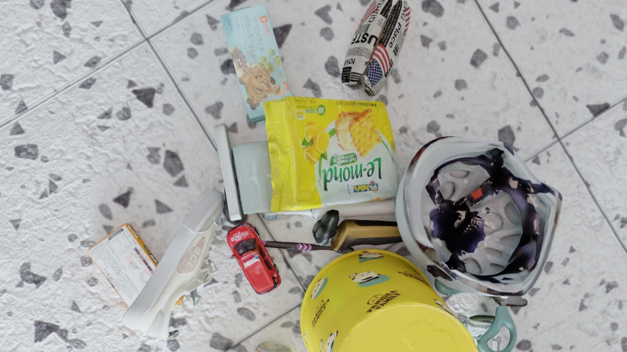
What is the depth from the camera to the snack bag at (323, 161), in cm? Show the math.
Edges: (268, 152), (395, 152)
Physical size across the line of sight ~ 19.1 cm
Size in the image = 395 - 268 = 127 px
Focal length ~ 530 px
Depth = focal length * physical size / size in the image = 530 * 19.1 / 127 = 79.7 cm
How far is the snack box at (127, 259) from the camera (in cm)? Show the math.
Edges: (92, 245), (135, 300)
Physical size across the line of sight ~ 11.0 cm
Size in the image = sqrt((135 - 92)**2 + (300 - 245)**2) = 70 px
Depth = focal length * physical size / size in the image = 530 * 11.0 / 70 = 83.3 cm
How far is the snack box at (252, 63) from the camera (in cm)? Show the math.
Edges: (233, 11), (264, 119)
Physical size across the line of sight ~ 18.0 cm
Size in the image = sqrt((264 - 233)**2 + (119 - 11)**2) = 112 px
Depth = focal length * physical size / size in the image = 530 * 18.0 / 112 = 85.2 cm
